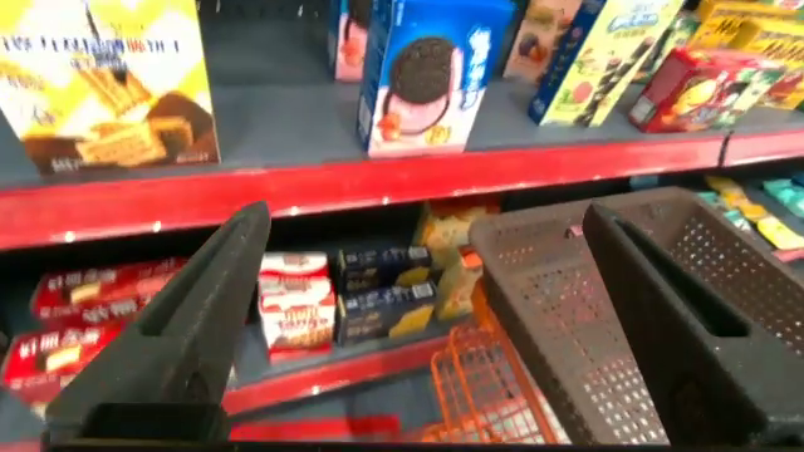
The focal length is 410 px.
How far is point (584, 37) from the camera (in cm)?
39.8
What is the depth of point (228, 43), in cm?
49.5
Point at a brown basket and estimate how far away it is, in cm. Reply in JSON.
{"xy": [575, 308], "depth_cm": 54.3}
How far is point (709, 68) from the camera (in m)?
0.45
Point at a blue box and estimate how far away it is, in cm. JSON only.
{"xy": [434, 37], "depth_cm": 30.9}
